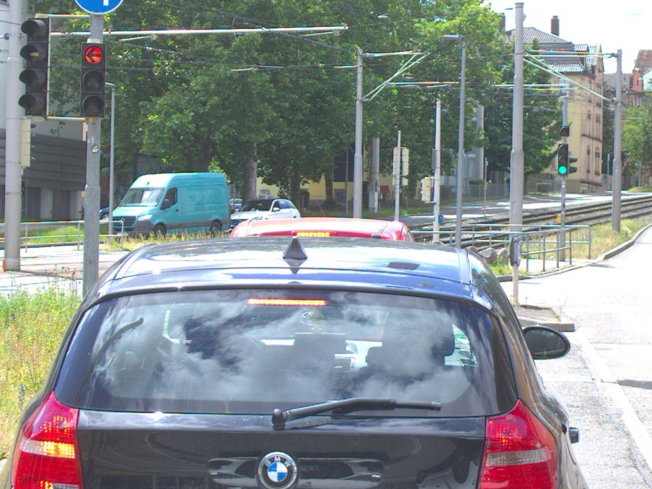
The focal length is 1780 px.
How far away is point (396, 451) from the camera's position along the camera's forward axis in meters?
4.36

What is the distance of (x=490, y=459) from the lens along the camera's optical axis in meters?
4.34

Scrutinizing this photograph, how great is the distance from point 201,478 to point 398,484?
0.50 m

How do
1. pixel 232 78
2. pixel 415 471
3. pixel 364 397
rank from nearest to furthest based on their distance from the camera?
pixel 415 471 < pixel 364 397 < pixel 232 78

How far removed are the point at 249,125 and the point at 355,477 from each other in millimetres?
68128

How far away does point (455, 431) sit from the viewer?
4.52 meters

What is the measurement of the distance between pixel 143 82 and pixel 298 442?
230 ft

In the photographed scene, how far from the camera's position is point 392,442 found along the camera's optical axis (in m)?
4.35

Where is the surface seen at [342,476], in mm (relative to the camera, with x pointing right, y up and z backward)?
(41, -567, -4375)

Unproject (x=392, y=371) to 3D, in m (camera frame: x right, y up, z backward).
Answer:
(0.19, -0.36, -5.02)

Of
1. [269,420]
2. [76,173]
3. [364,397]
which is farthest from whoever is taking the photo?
[76,173]

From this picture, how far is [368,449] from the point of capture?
4.24 metres

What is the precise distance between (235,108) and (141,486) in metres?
67.2

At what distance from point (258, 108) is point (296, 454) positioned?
68.9m

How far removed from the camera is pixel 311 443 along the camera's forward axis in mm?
4307

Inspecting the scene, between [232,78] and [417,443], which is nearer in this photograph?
[417,443]

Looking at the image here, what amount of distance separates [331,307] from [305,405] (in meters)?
0.40

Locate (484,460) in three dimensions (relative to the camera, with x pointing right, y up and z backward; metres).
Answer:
(0.41, -0.55, -4.58)

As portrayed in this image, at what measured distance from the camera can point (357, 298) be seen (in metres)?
4.81

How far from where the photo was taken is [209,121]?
70474mm

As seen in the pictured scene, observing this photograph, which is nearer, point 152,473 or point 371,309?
point 152,473

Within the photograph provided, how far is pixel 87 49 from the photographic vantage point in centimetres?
7311
